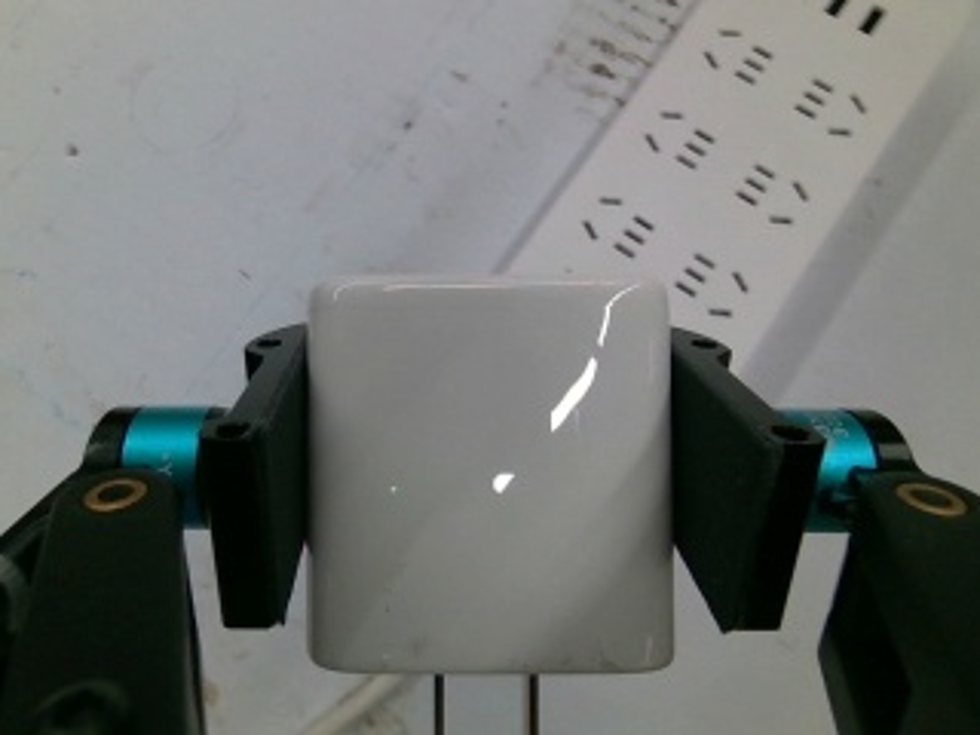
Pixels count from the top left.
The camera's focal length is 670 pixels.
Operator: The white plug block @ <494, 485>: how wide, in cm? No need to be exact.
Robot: roughly 5 centimetres
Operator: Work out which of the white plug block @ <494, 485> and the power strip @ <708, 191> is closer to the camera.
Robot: Closer: the white plug block
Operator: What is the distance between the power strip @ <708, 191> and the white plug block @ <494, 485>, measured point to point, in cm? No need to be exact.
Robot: Around 20 centimetres.
